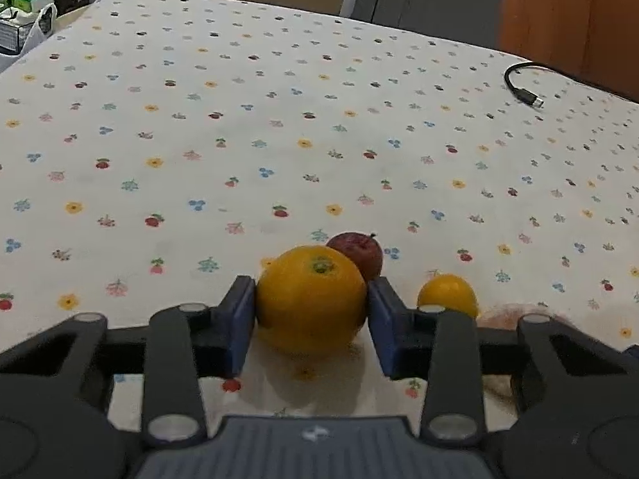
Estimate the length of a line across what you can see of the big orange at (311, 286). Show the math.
Physical size: about 3.5 cm
Endpoints: (311, 245), (311, 357)
Size in the image = 357 - 245 = 112 px
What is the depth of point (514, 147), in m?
0.310
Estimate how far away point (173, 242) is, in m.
0.189
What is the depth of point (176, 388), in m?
0.071
